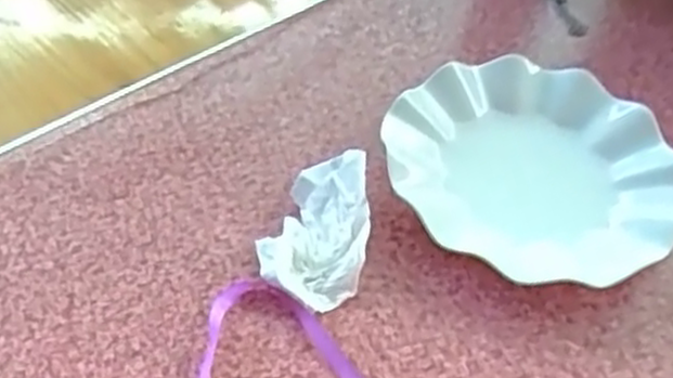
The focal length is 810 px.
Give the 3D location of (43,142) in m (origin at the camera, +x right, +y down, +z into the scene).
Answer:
(-0.185, -0.029, 0.510)

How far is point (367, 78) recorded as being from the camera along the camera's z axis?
572 mm

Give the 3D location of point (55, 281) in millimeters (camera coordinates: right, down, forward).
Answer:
(-155, 51, 443)

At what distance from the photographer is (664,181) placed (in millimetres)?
505

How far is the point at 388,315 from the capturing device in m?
0.448

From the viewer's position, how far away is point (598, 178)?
0.520 meters

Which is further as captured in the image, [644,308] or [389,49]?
[389,49]

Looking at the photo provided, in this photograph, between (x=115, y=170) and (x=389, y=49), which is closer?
(x=115, y=170)

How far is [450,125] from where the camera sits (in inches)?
21.11

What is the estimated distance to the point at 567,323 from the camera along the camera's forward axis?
0.456m

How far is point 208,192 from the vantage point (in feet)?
1.624

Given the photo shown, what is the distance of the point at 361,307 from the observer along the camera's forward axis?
45.0cm

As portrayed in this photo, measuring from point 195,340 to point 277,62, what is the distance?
233mm

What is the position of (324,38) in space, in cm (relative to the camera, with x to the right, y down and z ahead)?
(-0.9, -11.0, 59.9)

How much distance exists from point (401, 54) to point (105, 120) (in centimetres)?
21.7

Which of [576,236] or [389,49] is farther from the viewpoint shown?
[389,49]

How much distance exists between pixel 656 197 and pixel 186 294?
0.288 m

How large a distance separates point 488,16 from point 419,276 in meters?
0.251

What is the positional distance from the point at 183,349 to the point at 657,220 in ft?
0.938

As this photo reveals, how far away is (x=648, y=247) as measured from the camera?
473mm

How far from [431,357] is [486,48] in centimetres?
26.7

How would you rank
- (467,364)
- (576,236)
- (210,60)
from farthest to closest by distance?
(210,60) > (576,236) > (467,364)

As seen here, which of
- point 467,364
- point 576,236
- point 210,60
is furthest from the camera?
point 210,60
